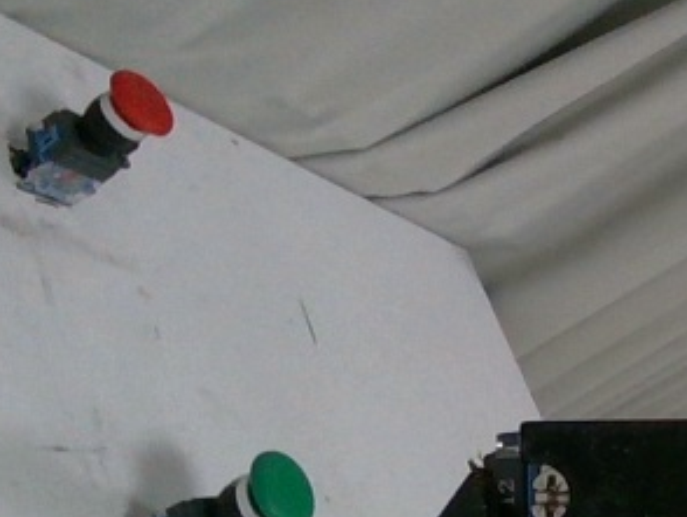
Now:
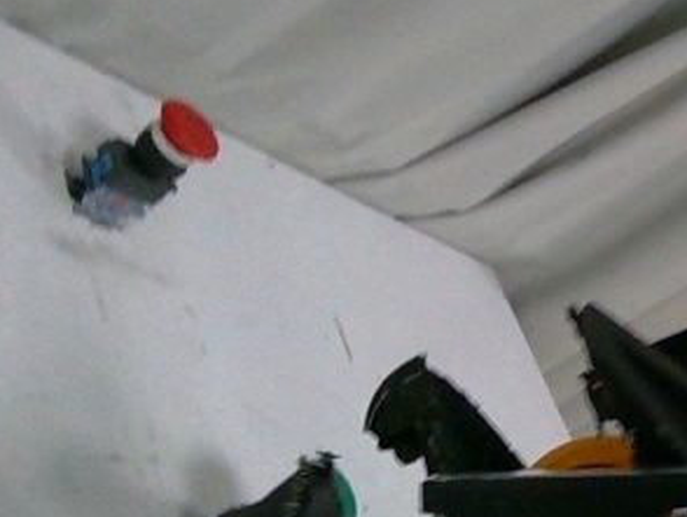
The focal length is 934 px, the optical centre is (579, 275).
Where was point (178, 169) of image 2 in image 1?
[130, 144]
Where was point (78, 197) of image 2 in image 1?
[22, 172]
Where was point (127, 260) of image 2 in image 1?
[75, 239]
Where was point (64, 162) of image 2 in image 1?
[7, 135]
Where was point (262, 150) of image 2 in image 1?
[224, 126]
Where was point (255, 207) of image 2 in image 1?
[217, 184]
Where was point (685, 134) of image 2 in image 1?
[665, 115]
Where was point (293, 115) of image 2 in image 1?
[257, 89]
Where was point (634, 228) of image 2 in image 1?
[611, 210]
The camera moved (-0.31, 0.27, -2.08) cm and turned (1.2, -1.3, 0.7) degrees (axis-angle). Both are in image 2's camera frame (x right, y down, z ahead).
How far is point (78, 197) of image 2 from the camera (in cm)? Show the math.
Same point in image 1: (22, 172)
Lens distortion: small
Corrected for the turn = (22, 172) rotated by (-1.2, 1.3, -0.7) degrees = (50, 200)
Shift in x = 50 - 78 = -28 px
Pixels from centre = 50 - 579 = -529 px
Depth = (focal length × move right - pixels from centre × move ahead) / shift = (934 × (-0.31) - (-529) × (-2.08)) / (-28) = (-289.54 - 1100.32) / (-28) = -1389.86 / (-28) = 49.6 cm
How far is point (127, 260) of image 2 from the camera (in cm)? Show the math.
Same point in image 1: (75, 239)
Lens distortion: small
Corrected for the turn = (75, 239) rotated by (-1.2, 1.3, -0.7) degrees = (102, 265)
Shift in x = 102 - 127 = -25 px
Pixels from centre = 102 - 579 = -477 px
Depth = (focal length × move right - pixels from centre × move ahead) / shift = (934 × (-0.31) - (-477) × (-2.08)) / (-25) = (-289.54 - 992.16) / (-25) = -1281.7 / (-25) = 51.3 cm
